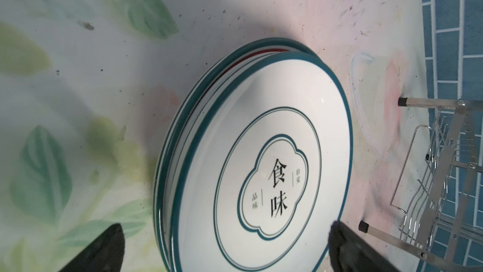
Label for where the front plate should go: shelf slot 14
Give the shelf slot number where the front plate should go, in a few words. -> Slot 14
Relative to the gripper, is the green-banded plates at x=260, y=152 on the left? -> no
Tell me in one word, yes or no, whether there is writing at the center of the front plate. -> Yes
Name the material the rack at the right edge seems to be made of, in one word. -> Metal
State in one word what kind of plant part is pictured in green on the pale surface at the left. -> Leaves
